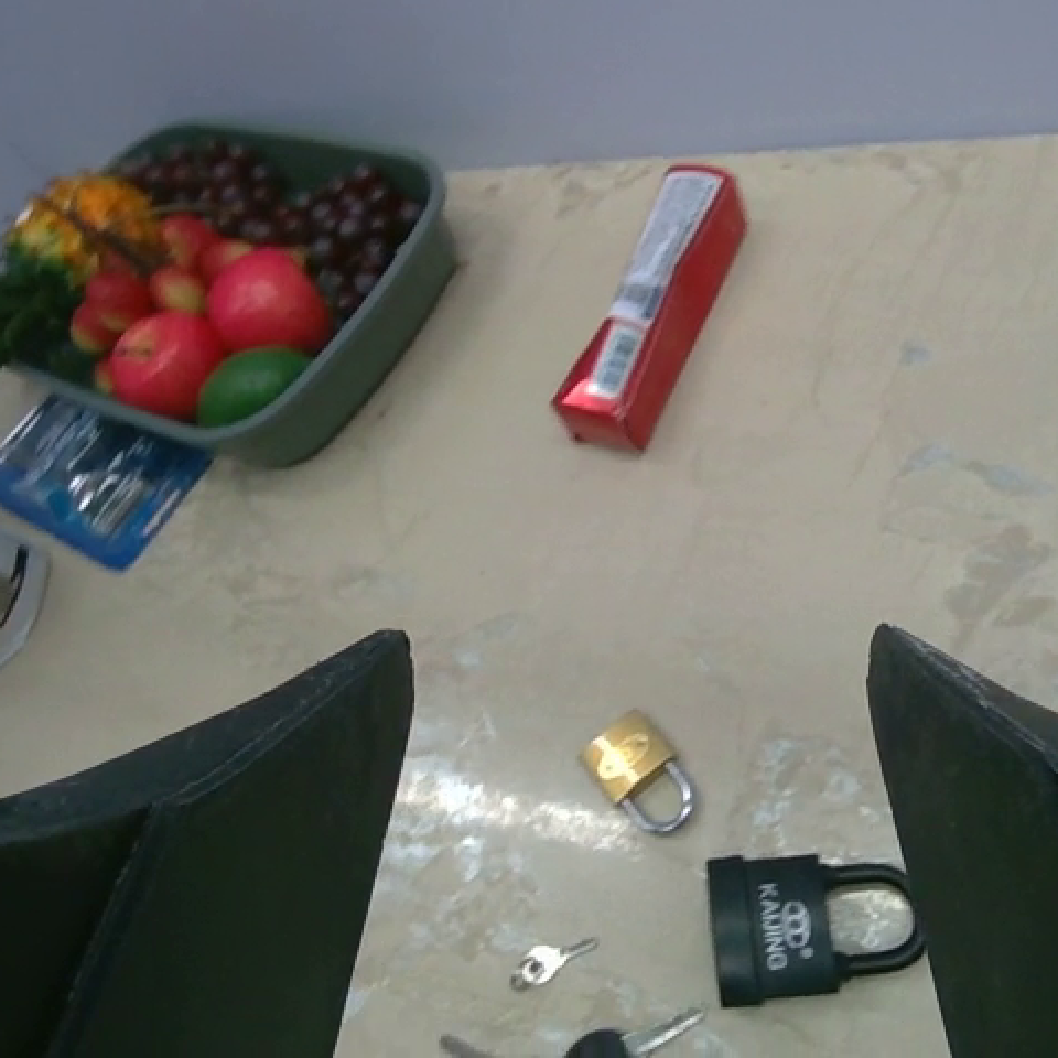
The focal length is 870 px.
(1) How wide is the brass padlock seen at <631, 754>, so I know how far to open the claw?
1. 3.7 cm 2. 7.4 cm 3. 30.6 cm 4. 15.1 cm
Solution: 1
(2) Please determine how far apart the black padlock seen at <772, 942> and the brass padlock seen at <631, 754> are.
1. 20.1 cm 2. 38.4 cm 3. 10.5 cm 4. 5.5 cm
Solution: 3
(3) How long does the brass padlock seen at <631, 754> measure from end to end?
1. 45.6 cm 2. 5.5 cm 3. 11.2 cm 4. 22.5 cm
Solution: 2
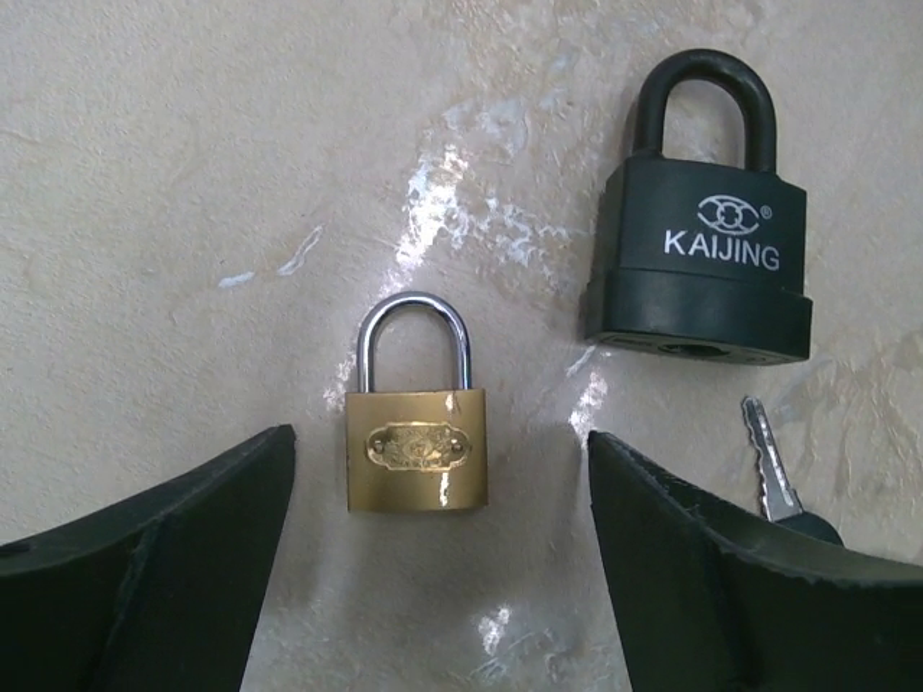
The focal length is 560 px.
(4) How wide is the black padlock seen at <697, 277>, so I know how far to open the claw?
1. 9.7 cm 2. 5.3 cm 3. 2.9 cm 4. 17.9 cm
Solution: 2
(5) Please determine how far apart the key seen at <780, 505> and the brass padlock seen at <414, 443> are.
1. 11.0 cm 2. 17.9 cm
Solution: 1
(6) How long does the black padlock seen at <697, 277> measure from end to end?
1. 16.9 cm 2. 8.6 cm 3. 4.4 cm 4. 2.2 cm
Solution: 2
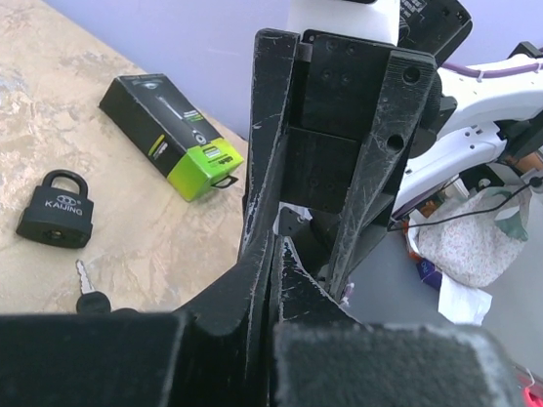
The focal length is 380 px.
(7) Please determine how far apart the black-and-green box seen at <146, 105> and the padlock seen at <57, 218> are.
1. 37.9 cm 2. 20.4 cm
Solution: 2
(8) How long does the black-and-green box measure from end to end?
1. 18.9 cm 2. 39.5 cm
Solution: 1
